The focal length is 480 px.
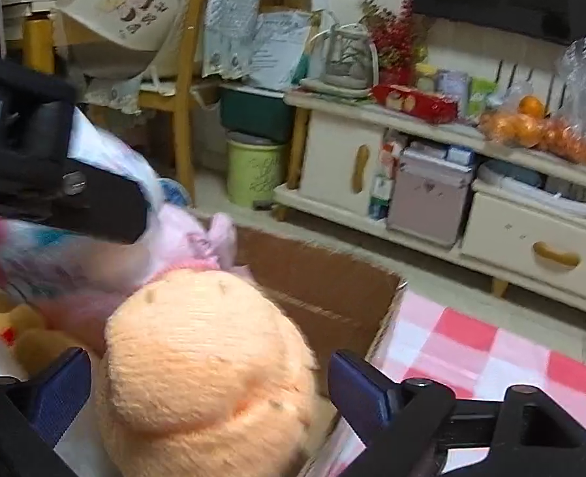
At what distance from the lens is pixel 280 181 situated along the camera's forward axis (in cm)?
159.2

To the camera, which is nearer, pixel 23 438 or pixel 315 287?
pixel 23 438

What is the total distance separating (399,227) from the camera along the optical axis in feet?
4.264

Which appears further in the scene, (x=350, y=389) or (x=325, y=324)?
(x=325, y=324)

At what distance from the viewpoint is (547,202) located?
110.0 cm

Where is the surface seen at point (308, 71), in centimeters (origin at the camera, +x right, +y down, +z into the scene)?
(6.0, -53.0, 151.4)

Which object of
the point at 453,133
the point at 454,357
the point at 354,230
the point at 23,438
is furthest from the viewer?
the point at 354,230

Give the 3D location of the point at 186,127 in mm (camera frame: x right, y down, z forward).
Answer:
(-319, -343, 1458)

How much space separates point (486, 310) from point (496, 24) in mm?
785

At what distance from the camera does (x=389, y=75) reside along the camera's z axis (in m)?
1.366

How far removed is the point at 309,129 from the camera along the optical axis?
4.562ft

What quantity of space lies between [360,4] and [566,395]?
142.8 cm

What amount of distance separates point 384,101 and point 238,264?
1.088m

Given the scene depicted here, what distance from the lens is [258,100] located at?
1.491 meters

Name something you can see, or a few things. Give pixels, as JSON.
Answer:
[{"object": "orange plush", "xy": [201, 381]}]

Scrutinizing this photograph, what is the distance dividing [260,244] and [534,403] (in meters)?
0.232

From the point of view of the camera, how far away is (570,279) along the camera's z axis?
1.103 metres

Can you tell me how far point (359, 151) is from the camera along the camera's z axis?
1327 millimetres
